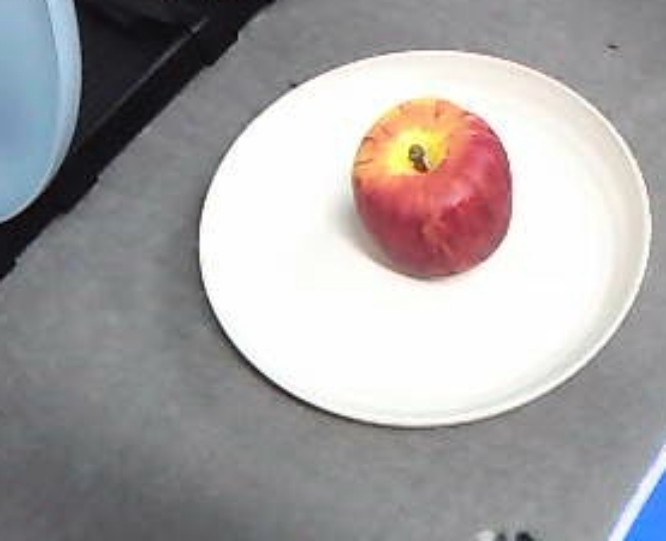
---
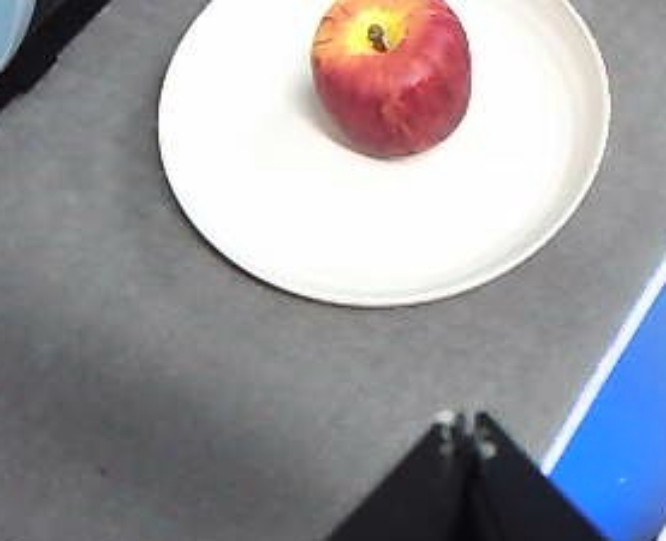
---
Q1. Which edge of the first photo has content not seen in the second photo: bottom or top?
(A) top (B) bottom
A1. A

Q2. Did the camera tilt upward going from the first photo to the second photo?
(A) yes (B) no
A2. B

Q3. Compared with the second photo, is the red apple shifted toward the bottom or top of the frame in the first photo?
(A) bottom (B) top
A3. A

